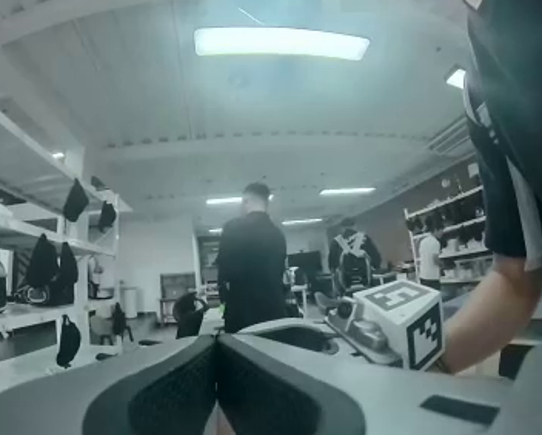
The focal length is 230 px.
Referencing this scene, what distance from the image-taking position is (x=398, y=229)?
5.257m

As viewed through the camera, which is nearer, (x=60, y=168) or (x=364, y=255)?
(x=60, y=168)

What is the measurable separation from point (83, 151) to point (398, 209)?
6.089 metres

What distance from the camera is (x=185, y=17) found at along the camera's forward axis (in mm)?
1289

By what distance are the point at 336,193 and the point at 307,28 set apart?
153.77 inches

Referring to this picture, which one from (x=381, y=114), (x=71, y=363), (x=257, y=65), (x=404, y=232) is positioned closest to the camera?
(x=71, y=363)

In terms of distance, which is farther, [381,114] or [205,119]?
[381,114]

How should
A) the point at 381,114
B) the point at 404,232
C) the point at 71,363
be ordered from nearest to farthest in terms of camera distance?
the point at 71,363 → the point at 381,114 → the point at 404,232

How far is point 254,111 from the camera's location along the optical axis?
255.3 centimetres

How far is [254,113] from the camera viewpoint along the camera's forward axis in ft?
8.472

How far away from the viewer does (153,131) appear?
2.452 metres

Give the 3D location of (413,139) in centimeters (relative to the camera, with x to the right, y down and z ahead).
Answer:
(247.8, -130.4, 380.8)

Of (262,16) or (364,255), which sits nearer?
(262,16)

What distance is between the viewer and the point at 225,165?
3666mm

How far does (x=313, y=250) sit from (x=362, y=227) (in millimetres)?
1397

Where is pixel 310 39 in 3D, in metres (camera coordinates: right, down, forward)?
(0.311, -1.148, 1.349)

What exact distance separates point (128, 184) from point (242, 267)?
11.028 ft

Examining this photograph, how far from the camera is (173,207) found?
15.020 ft

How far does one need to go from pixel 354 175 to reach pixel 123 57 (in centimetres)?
455.2

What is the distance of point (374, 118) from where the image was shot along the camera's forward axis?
303.6 cm

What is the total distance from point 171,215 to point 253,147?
288.6cm

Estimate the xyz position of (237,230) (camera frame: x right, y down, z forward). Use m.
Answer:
(-0.188, 0.076, 1.331)

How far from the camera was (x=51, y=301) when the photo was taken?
932mm
